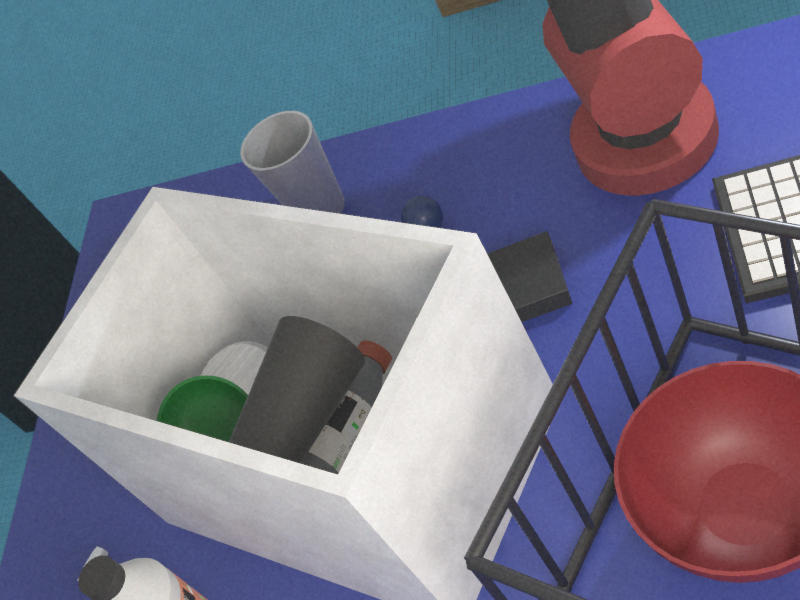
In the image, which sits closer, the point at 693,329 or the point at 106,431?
the point at 106,431

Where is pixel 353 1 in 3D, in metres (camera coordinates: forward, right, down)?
(2.902, -0.119, -0.767)

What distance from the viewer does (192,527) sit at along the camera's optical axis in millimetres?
957

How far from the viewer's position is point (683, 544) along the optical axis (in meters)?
0.79

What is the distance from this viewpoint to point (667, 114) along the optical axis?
94.8cm

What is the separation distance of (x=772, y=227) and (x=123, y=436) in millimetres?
462

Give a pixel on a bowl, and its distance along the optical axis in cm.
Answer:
(717, 471), 82.6 cm

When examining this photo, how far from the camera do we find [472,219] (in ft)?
3.50

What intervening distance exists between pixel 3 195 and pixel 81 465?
1.53 metres

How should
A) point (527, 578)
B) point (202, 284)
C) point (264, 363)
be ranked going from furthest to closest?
point (202, 284), point (264, 363), point (527, 578)

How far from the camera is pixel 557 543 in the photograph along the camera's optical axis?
0.84m

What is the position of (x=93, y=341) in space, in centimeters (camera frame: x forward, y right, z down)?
(86.8, -23.5, 3.2)

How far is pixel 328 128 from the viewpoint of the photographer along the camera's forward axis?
2644mm

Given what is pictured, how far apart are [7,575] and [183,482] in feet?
0.99

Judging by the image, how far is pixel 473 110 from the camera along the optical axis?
1154 millimetres

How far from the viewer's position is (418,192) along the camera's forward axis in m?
1.11

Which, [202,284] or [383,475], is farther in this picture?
[202,284]

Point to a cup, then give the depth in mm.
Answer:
(298, 173), 1067 mm

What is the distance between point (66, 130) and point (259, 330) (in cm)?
220.4
